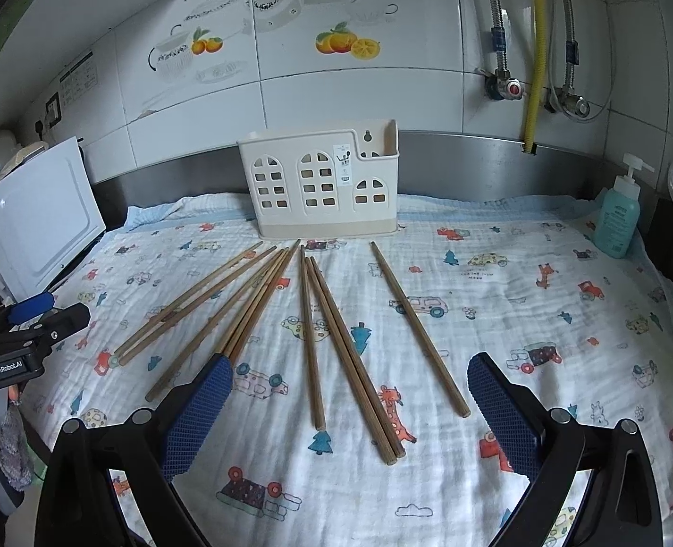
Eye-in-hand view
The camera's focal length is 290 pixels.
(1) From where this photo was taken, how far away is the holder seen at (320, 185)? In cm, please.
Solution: Approximately 33.5 cm.
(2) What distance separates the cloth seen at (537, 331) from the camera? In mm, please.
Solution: Approximately 218 mm.
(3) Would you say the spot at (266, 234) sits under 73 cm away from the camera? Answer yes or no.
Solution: Yes.
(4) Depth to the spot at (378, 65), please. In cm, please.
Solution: Approximately 36.2 cm.
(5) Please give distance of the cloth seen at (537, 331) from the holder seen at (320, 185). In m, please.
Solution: Approximately 0.283 m.
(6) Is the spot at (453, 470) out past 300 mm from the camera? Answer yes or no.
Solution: No.
